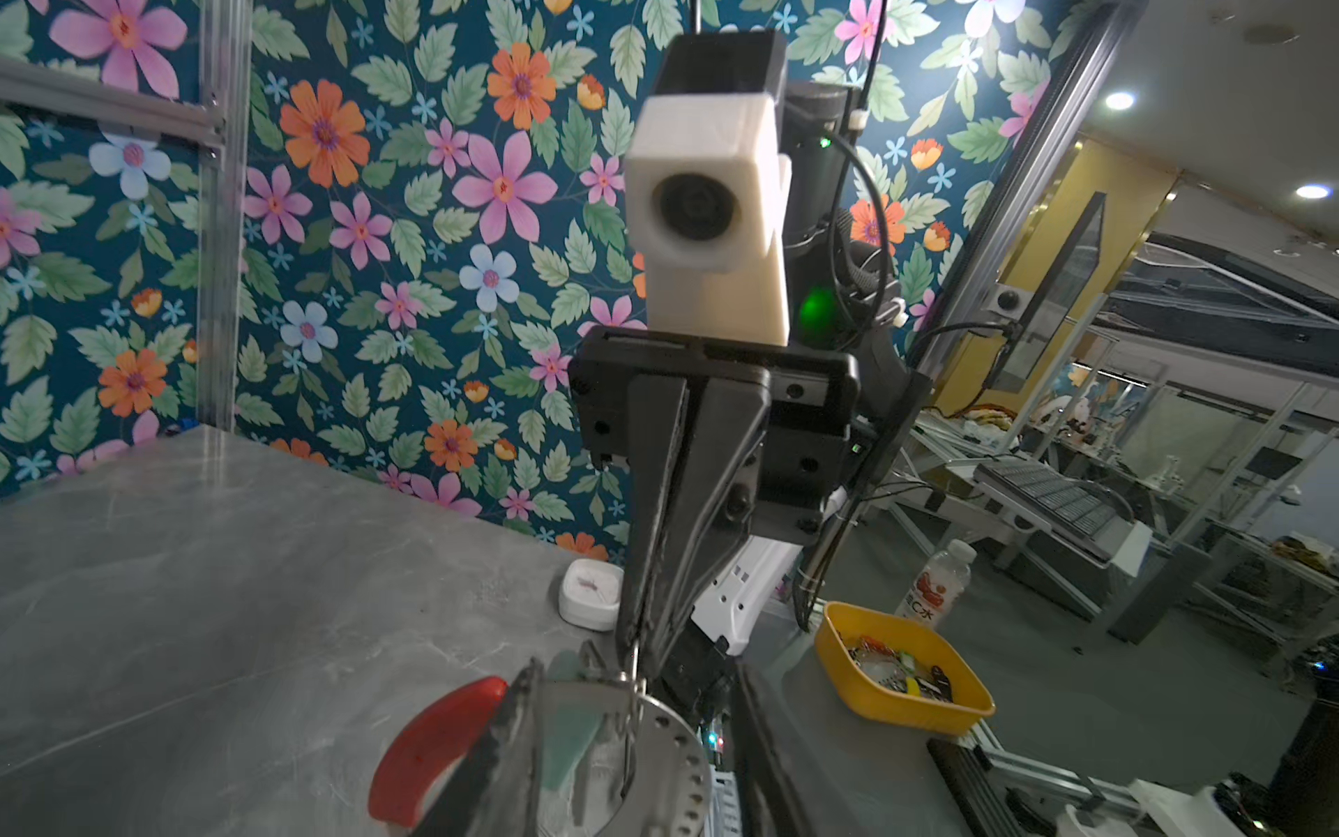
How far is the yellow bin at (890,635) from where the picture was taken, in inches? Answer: That's 30.6 inches.
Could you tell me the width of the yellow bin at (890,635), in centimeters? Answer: Maybe 26.2 centimeters.
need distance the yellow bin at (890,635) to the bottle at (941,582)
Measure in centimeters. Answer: Close to 13.9 centimeters.
